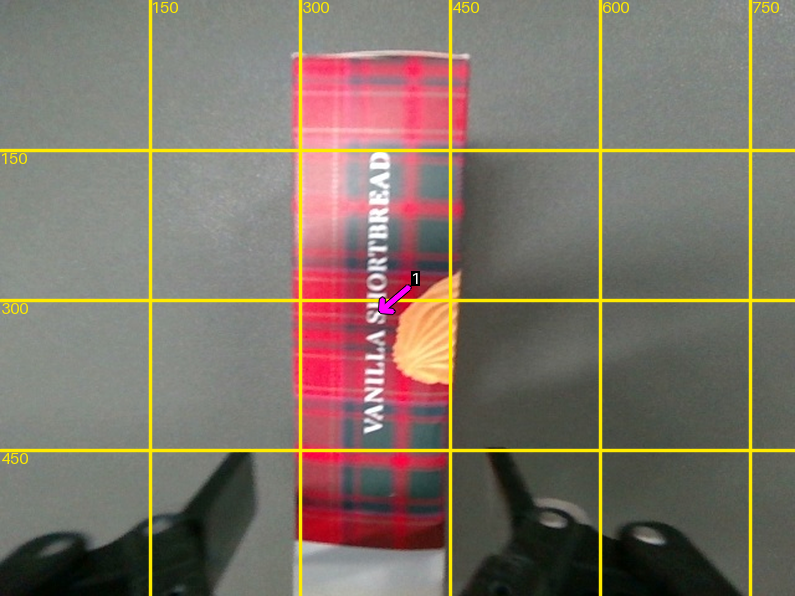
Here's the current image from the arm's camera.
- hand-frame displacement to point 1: Right: 1 centimetre, then up: 6 centimetres, then back: 4 centimetres.
